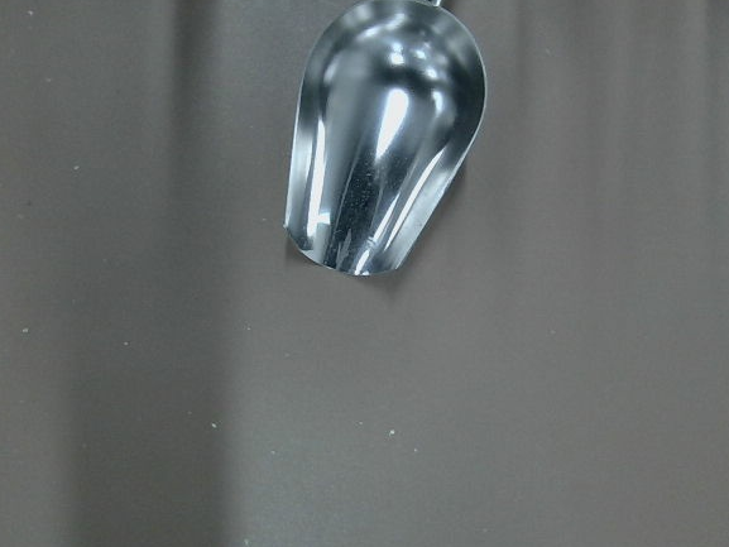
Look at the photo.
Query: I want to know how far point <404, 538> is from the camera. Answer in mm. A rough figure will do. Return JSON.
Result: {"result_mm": 344}
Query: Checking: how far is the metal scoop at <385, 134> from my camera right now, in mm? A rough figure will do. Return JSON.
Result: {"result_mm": 324}
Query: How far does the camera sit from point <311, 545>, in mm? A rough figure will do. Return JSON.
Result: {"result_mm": 339}
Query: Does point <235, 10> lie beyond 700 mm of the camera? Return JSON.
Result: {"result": false}
